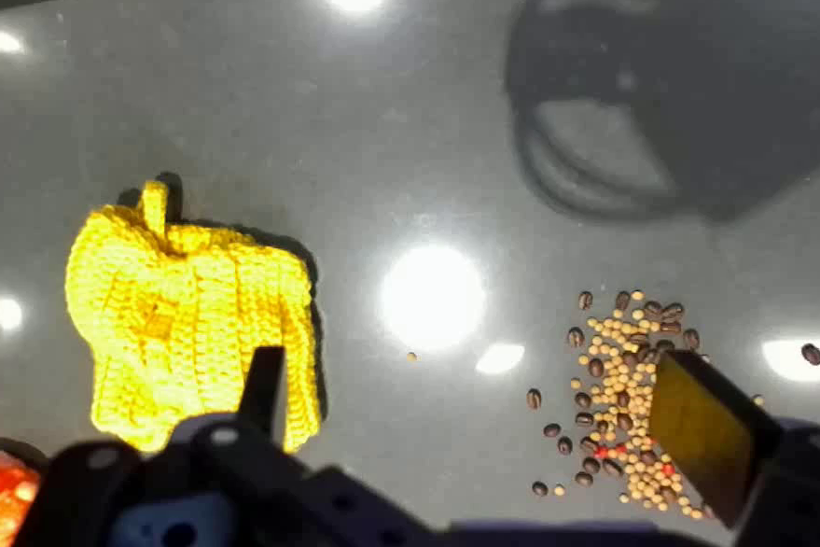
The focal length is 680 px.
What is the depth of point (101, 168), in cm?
47.6
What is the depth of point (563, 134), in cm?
39.1
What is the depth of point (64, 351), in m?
0.517
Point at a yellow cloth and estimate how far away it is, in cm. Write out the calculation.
Location: (187, 295)
Endpoints: (76, 325), (309, 310)
Size in the image = √((309 - 76)² + (325 - 310)²) = 233 px
Real size ≈ 15.4 cm
Distance from the camera = focal length · real size / size in the image = 680 · 15.4 / 233 = 44.9 cm
